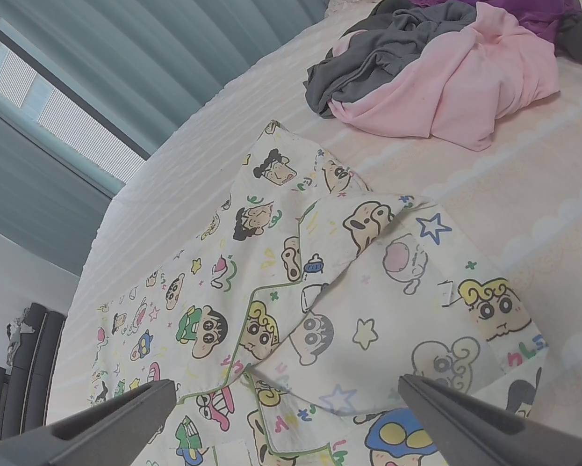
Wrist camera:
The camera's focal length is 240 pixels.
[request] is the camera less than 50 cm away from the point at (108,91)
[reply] no
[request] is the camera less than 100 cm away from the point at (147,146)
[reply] no
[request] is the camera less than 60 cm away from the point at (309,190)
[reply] yes
